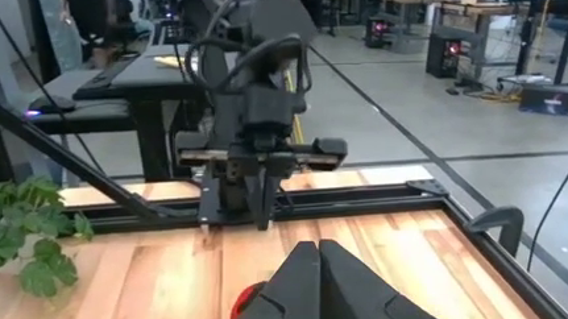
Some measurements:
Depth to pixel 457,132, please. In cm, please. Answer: 369.8
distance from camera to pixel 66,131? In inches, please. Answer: 43.6
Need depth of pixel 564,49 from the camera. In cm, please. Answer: 459.5
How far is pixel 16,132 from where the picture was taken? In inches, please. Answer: 24.3
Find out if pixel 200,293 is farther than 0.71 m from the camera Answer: no
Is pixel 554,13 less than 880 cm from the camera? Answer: yes
